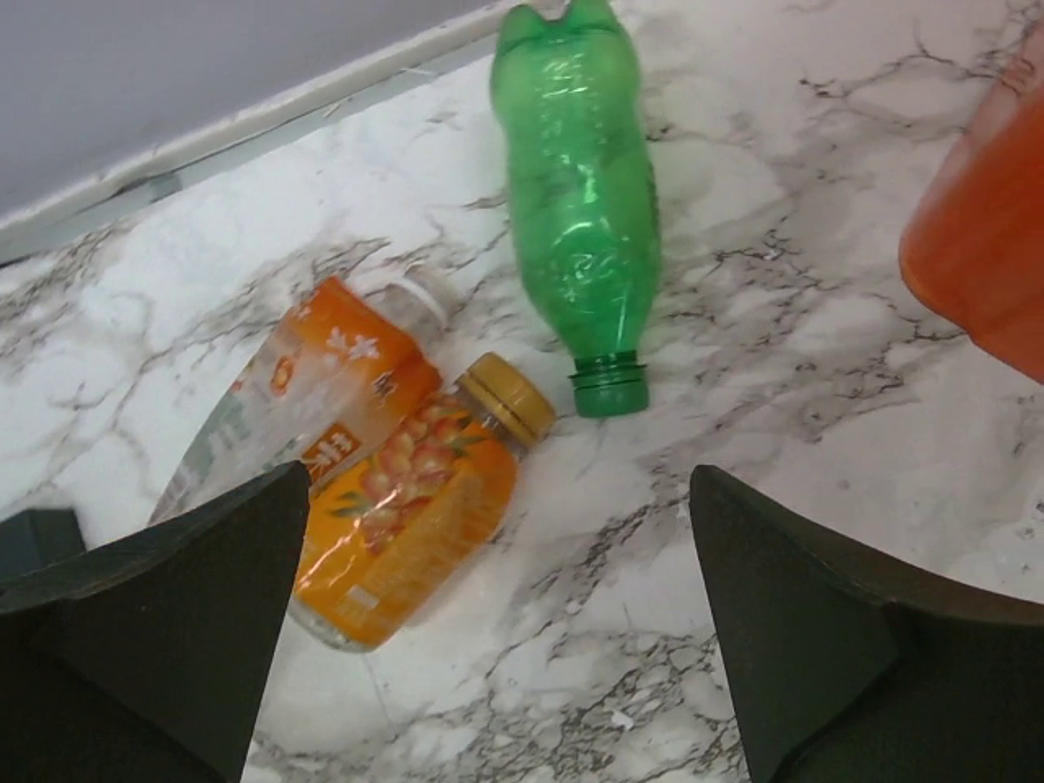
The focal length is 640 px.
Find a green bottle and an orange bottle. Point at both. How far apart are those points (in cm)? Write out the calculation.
Green bottle: at (566, 77), depth ≈ 23.3 cm
Orange bottle: at (393, 526), depth ≈ 21.9 cm
Difference in the image plane ≈ 17.2 cm
Depth difference = 23.3 - 21.9 = 1.4 cm
Straight-line distance = sqrt(difference in the image plane^2 + depth difference^2) = sqrt(17.2^2 + 1.4^2) = 17.3 cm
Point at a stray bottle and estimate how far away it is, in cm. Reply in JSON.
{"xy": [335, 379], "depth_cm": 23.8}
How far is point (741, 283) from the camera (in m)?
0.278
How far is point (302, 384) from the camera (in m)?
0.245
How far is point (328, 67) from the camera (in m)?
0.327
